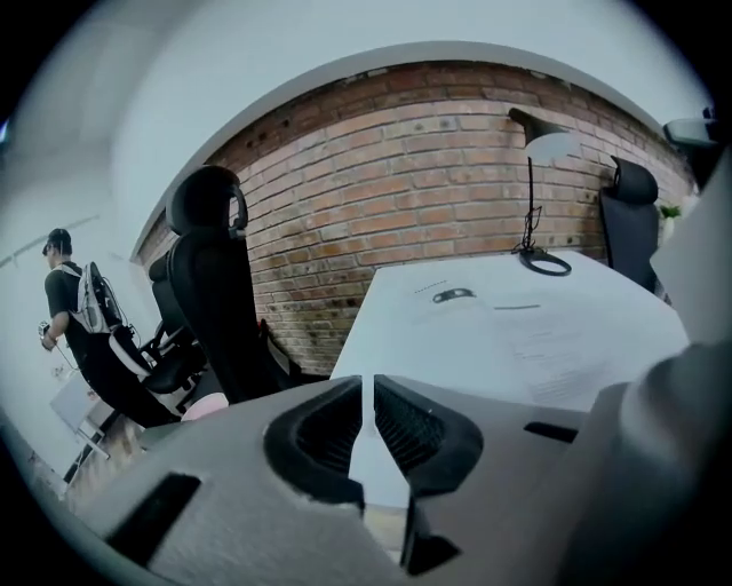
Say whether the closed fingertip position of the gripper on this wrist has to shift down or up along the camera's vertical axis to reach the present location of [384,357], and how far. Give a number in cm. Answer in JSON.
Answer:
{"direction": "down", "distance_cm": 4.3}

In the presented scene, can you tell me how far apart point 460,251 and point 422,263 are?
0.479ft

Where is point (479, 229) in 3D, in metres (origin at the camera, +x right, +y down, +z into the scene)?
(0.392, -0.220, 0.518)

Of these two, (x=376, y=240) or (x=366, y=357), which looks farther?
(x=376, y=240)

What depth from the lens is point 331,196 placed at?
564 mm

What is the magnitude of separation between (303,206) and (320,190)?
0.092 m

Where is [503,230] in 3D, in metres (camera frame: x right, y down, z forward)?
(0.484, -0.220, 0.497)

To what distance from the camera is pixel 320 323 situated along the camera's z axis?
2.730 ft

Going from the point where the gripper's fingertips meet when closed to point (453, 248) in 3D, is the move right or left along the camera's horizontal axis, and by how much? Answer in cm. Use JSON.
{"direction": "right", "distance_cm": 30.0}

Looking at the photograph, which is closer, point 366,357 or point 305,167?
point 366,357

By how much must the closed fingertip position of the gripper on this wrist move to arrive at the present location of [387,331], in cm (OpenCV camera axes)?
(2.8, 1.5, 19.0)

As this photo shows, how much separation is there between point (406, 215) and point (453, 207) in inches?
6.35

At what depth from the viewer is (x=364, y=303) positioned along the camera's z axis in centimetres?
41.0

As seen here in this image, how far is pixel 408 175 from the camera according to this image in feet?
1.610

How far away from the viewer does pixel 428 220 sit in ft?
1.782

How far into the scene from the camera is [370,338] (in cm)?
29.2

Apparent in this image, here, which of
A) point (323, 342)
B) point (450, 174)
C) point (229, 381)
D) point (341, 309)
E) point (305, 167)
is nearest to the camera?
point (229, 381)

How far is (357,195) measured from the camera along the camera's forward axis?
548 millimetres

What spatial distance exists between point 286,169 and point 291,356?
1014 mm

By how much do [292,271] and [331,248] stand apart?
22.3cm

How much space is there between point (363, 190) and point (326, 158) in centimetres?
17.8

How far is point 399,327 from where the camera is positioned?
30.2 centimetres

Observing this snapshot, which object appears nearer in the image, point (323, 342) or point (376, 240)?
point (376, 240)

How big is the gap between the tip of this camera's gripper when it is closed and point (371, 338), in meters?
0.183

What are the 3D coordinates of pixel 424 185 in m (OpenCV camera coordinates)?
(0.189, -0.349, 0.496)

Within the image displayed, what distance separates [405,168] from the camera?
1.583 ft

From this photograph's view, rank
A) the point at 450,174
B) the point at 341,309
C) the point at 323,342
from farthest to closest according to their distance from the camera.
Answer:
the point at 323,342 > the point at 341,309 > the point at 450,174
